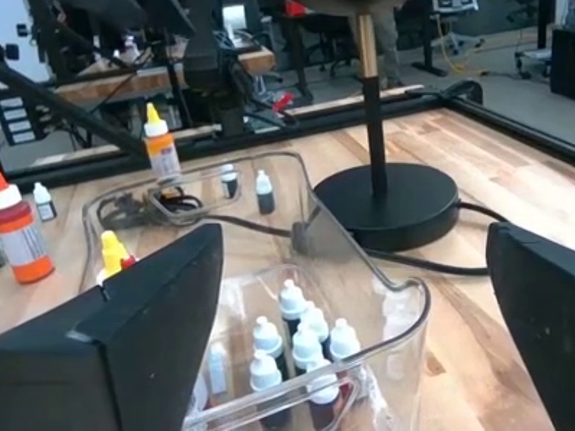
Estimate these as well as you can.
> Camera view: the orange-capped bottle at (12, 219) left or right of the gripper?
left
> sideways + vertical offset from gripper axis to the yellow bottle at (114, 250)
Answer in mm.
left 128, down 76
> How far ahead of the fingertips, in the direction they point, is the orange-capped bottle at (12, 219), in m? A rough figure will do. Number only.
0.30
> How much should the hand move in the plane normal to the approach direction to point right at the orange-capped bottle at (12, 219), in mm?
left 304, down 139
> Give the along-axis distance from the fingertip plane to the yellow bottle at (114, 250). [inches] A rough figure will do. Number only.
5
